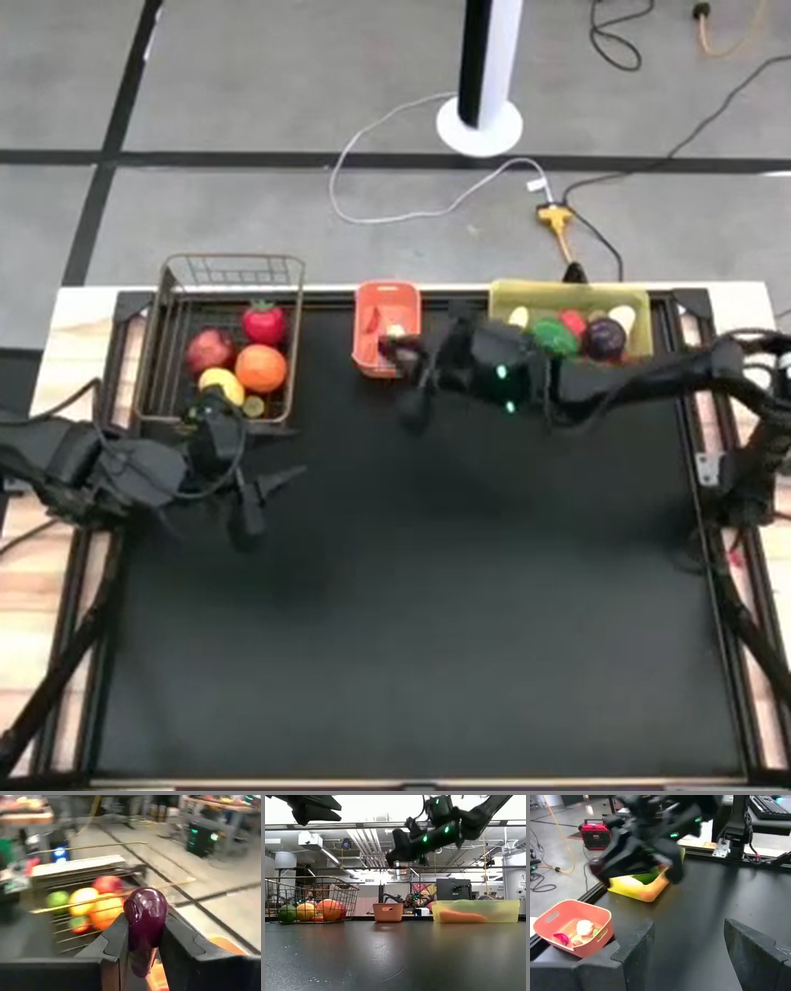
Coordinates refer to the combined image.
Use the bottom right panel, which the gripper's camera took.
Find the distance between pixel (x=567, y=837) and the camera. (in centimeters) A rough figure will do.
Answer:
Approximately 346 centimeters.
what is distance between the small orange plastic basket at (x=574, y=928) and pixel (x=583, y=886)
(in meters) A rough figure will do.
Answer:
Approximately 1.83 meters.
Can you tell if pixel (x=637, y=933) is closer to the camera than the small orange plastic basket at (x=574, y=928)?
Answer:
Yes.
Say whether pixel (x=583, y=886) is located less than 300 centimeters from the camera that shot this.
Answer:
Yes.
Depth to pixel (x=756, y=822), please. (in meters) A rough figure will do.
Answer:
Approximately 0.82 meters.
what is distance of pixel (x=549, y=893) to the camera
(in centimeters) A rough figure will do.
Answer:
Approximately 208 centimeters.
